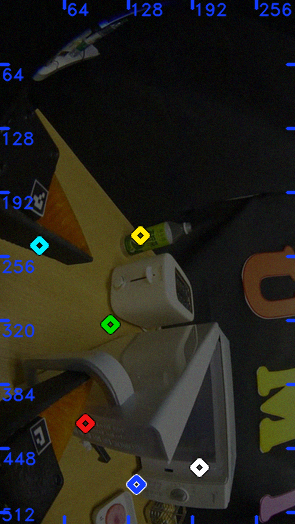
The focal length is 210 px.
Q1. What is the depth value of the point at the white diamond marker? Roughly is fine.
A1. 0.24 m.

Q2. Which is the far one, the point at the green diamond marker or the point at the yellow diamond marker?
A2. The point at the yellow diamond marker.

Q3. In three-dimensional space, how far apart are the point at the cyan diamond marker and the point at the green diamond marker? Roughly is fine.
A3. 0.34 m.

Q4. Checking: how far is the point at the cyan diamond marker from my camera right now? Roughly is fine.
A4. 0.11 m.

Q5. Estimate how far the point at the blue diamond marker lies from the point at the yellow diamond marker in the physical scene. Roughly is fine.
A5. 0.61 m.

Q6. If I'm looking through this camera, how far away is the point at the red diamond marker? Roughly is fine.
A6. 0.11 m.

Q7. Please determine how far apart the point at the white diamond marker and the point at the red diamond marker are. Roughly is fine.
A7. 0.35 m.

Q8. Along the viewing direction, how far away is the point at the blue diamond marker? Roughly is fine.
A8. 0.27 m.

